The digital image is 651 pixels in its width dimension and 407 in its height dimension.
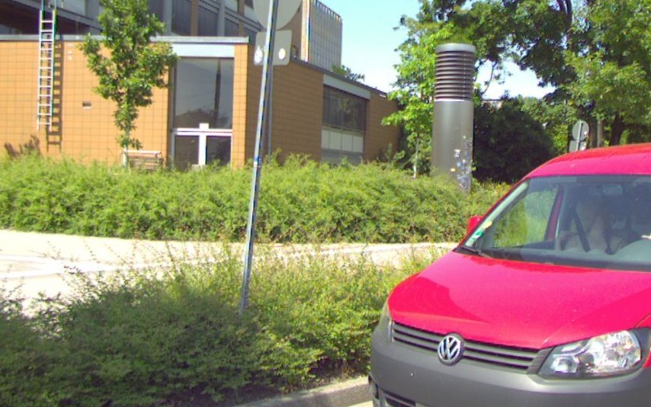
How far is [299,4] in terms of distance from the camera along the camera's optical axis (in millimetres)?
5122

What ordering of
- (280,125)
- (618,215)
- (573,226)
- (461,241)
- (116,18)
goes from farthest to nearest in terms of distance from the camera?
(280,125)
(116,18)
(618,215)
(573,226)
(461,241)

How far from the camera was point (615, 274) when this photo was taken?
396 cm

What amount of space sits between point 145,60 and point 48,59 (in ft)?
28.7

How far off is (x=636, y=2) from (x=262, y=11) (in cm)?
779

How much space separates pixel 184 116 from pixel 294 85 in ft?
12.9

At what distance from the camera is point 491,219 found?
5.17 m

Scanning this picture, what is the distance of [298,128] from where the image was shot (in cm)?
2595

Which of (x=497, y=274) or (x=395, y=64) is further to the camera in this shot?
(x=395, y=64)

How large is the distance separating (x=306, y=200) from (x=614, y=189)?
876 cm

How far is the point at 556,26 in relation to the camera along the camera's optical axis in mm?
33055

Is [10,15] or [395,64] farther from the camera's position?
[10,15]

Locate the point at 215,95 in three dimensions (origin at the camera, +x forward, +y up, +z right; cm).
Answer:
(2635, 363, -388)

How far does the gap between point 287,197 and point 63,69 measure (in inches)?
467

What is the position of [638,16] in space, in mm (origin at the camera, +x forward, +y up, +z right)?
(10407, 2437, 4222)

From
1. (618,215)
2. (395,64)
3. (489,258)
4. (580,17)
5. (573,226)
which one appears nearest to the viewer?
(489,258)

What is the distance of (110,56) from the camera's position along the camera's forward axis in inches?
646

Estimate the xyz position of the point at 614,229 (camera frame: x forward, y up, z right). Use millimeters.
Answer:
(5661, -177, 2112)

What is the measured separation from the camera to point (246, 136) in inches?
880

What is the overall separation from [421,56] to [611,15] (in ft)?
38.0

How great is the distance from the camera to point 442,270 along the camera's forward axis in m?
4.52

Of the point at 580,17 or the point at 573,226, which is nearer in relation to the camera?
the point at 573,226

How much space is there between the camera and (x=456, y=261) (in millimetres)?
4636
